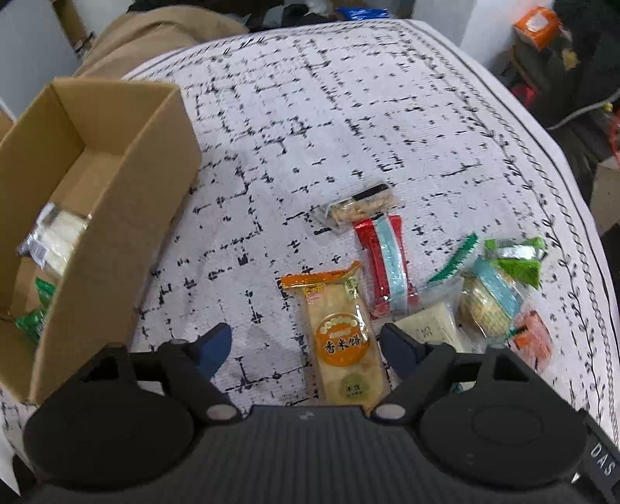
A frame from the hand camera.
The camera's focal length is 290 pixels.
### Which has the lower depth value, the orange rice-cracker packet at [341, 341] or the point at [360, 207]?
orange rice-cracker packet

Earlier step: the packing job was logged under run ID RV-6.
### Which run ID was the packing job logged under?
It was logged under run ID RV-6.

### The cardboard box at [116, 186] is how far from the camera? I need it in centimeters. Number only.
11.8

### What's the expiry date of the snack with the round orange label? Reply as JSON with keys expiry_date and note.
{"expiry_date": null, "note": "can't tell from the photo"}

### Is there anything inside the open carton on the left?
Yes, there are some wrapped items in it.

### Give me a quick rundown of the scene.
Several wrapped snacks are spread on a table with a black-and-white patterned cloth, with an open cardboard box on the left. The gripper is at the bottom of the frame, and there's some background clutter past the table edge.

